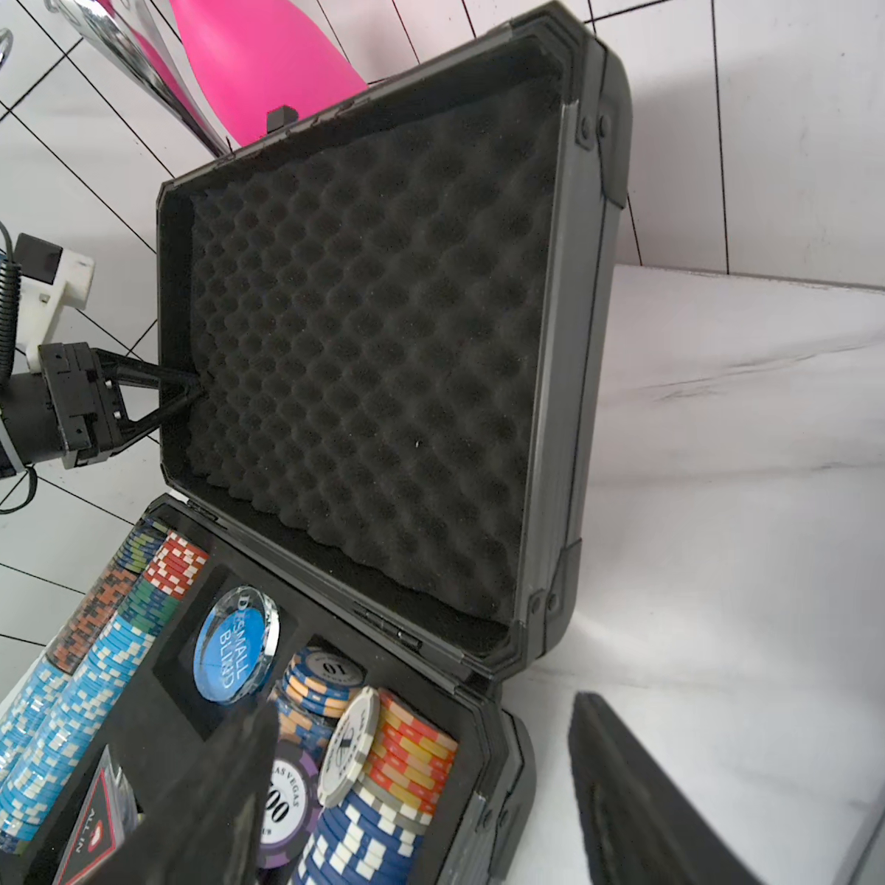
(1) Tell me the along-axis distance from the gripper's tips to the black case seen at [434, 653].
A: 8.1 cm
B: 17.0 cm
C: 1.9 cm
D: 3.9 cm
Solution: A
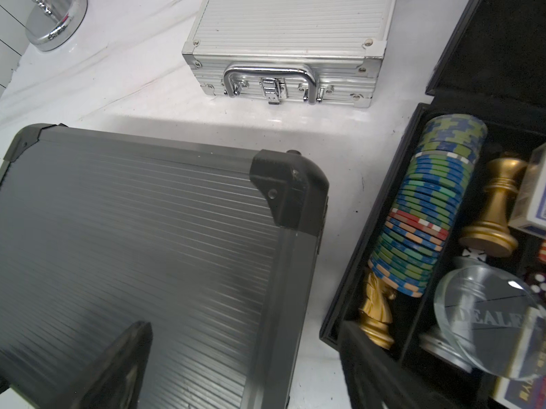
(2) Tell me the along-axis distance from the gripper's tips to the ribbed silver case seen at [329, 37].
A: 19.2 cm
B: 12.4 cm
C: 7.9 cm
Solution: A
